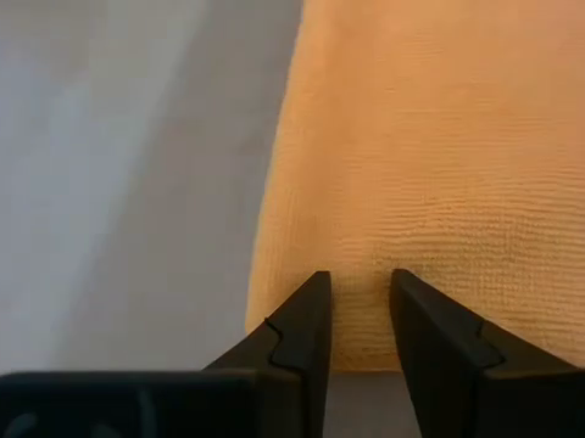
Need depth of the cloth seen at (468, 158) from the camera.
1) 290 mm
2) 181 mm
3) 113 mm
Answer:
3
Please give distance of the cloth seen at (468, 158) from pixel (260, 313).
1) 75 mm
2) 128 mm
Answer:
1
Assess if pixel (284, 321) is at a larger distance from the camera than pixel (397, 252).
1) No
2) Yes
Answer:
1
Which is closer to the camera if you compare pixel (260, 313) and pixel (265, 411)?
1) pixel (265, 411)
2) pixel (260, 313)
Answer:
1
